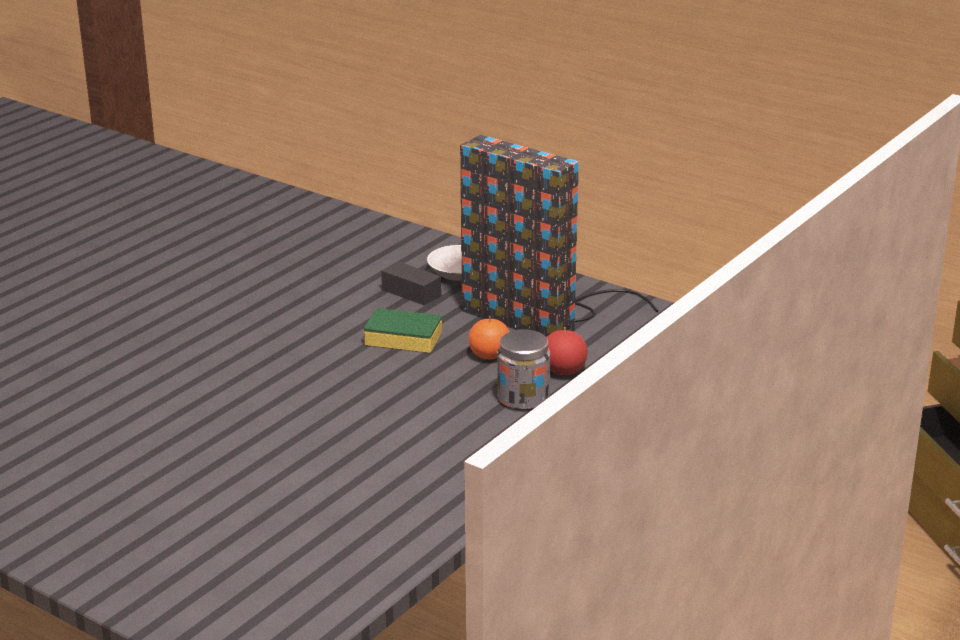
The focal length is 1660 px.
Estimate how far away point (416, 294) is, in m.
2.74
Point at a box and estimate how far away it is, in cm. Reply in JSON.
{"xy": [518, 235], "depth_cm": 258.2}
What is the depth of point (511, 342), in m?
2.42
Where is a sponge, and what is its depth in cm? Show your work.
Position in the image: (403, 330)
Endpoints: (365, 326), (440, 334)
Span in the image = √((440 − 365)² + (334 − 326)²) = 75 px
Actual span ≈ 11.8 cm
Distance from the camera = focal length × actual span ÷ span in the image = 1660 × 11.8 ÷ 75 = 261.2 cm
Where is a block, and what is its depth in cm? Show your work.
Position in the image: (411, 283)
Endpoints: (381, 272), (440, 293)
Span in the image = √((440 − 381)² + (293 − 272)²) = 63 px
Actual span ≈ 10.7 cm
Distance from the camera = focal length × actual span ÷ span in the image = 1660 × 10.7 ÷ 63 = 281.9 cm
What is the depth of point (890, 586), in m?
2.68
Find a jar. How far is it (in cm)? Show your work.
Position in the image: (523, 369)
Endpoints: (497, 369), (549, 369)
Span in the image = 549 − 497 = 52 px
Actual span ≈ 7.6 cm
Distance from the camera = focal length × actual span ÷ span in the image = 1660 × 7.6 ÷ 52 = 242.6 cm
